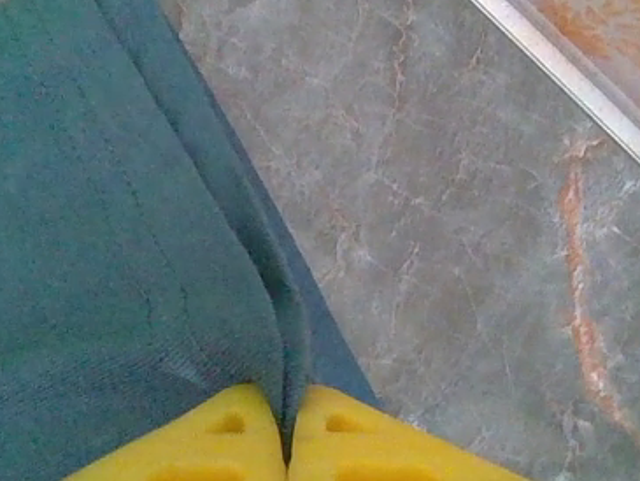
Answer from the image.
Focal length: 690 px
**Camera-to-pixel <295, 262> range?
A) 17.7 centimeters
B) 9.9 centimeters**
A

**In this picture, how far from the camera is pixel <232, 97>?
A) 12.0 centimeters
B) 25.0 centimeters
C) 17.3 centimeters
D) 8.3 centimeters**
C

**Tell me the distance between the camera and pixel <425, 459>.
A) 4.0 centimeters
B) 7.5 centimeters**
B

